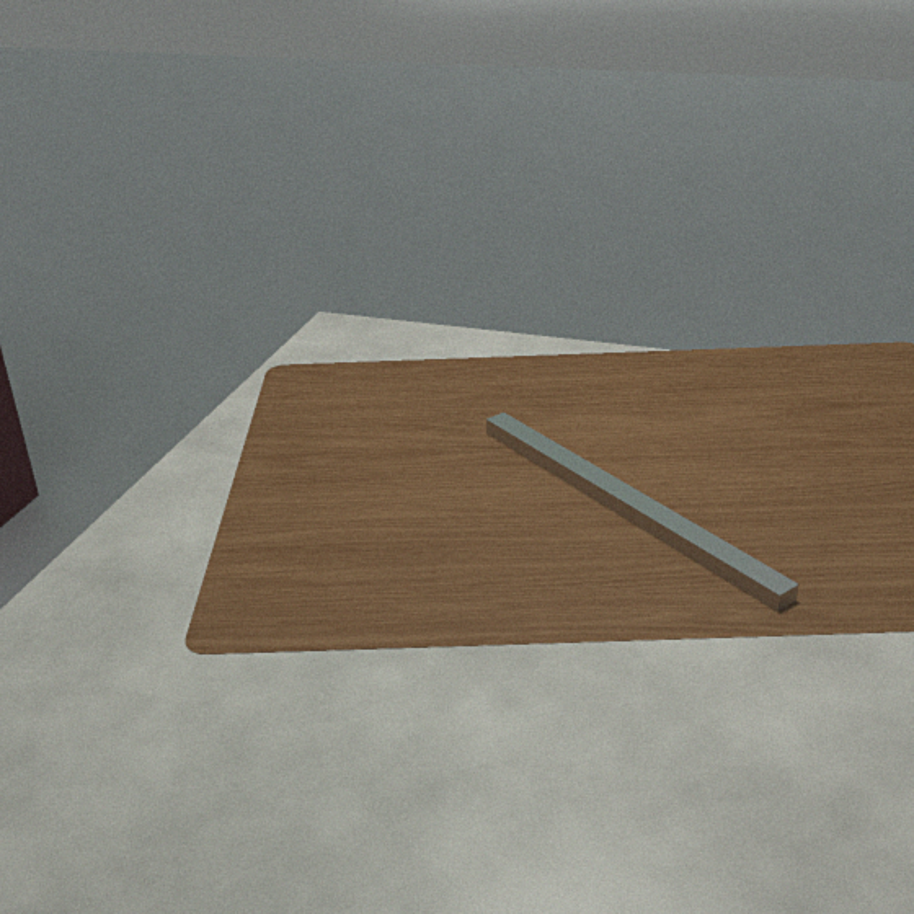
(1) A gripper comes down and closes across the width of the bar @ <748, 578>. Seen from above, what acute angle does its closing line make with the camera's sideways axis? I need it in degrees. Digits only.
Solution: 35
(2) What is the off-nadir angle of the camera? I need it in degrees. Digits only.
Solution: 59
